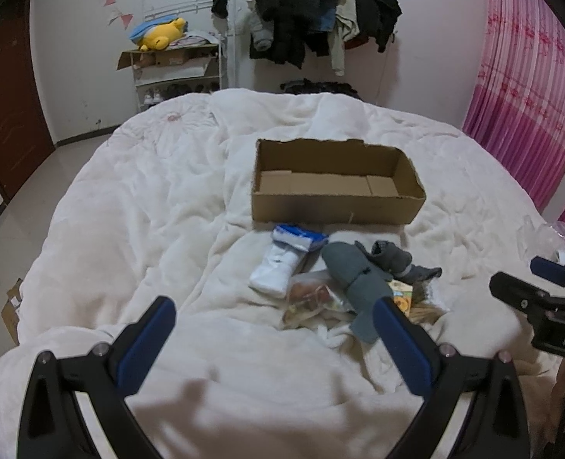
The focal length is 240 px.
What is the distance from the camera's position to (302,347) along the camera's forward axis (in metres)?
0.207

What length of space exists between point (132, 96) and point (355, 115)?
2.274 meters

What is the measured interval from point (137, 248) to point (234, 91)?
60.5cm

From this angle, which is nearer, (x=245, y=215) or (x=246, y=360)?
(x=246, y=360)

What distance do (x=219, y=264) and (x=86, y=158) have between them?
2.393 meters

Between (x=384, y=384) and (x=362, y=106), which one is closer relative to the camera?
(x=384, y=384)

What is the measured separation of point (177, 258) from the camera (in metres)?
0.330

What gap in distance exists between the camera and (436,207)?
0.427 m

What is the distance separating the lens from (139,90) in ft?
4.888

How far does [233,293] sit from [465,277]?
1.316 feet

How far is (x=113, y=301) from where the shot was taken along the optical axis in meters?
0.259

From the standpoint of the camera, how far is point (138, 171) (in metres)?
0.468

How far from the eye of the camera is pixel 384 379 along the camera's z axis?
0.588 feet

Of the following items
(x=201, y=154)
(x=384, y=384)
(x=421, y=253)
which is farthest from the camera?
(x=201, y=154)

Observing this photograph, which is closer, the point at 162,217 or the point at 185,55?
the point at 162,217

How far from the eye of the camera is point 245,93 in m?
0.668

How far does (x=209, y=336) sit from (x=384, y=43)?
2.073m

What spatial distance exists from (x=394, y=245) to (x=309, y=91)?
181.9cm

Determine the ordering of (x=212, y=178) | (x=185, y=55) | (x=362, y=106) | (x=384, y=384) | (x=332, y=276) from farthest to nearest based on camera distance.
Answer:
1. (x=185, y=55)
2. (x=362, y=106)
3. (x=212, y=178)
4. (x=332, y=276)
5. (x=384, y=384)

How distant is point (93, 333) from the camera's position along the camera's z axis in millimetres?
177

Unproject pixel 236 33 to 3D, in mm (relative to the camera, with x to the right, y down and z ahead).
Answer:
(-362, -1643, 1442)

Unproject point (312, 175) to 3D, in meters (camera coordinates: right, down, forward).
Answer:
(0.053, -0.095, 0.409)

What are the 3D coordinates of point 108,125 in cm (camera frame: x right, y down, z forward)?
(-192.2, -117.6, 192.0)
